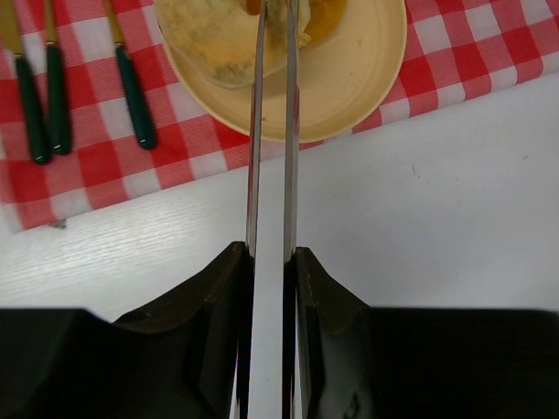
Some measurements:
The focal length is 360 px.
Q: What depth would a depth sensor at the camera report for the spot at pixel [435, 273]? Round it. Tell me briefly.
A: That's 13 inches.
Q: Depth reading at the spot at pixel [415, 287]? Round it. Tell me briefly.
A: That's 13 inches.
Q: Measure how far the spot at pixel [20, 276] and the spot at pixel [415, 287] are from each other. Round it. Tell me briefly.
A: Roughly 13 inches.
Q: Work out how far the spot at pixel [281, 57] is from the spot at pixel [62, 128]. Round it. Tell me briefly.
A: Around 7 inches.
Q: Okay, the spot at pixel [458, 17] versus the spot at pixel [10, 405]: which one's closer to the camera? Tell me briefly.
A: Pretty sure it's the spot at pixel [10, 405].
